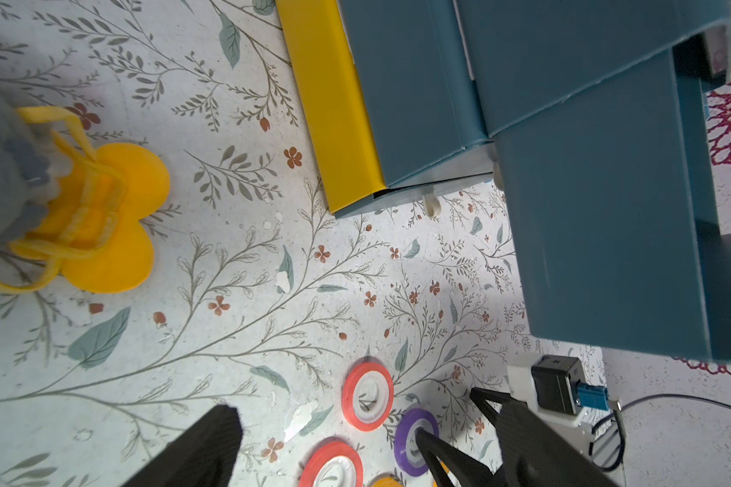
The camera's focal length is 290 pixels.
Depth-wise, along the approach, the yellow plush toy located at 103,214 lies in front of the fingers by 8.7 cm.
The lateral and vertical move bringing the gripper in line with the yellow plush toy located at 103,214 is 14.8 cm left and 3.6 cm up.
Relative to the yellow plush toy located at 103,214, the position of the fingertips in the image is lower.
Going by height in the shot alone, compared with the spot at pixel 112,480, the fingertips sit higher.
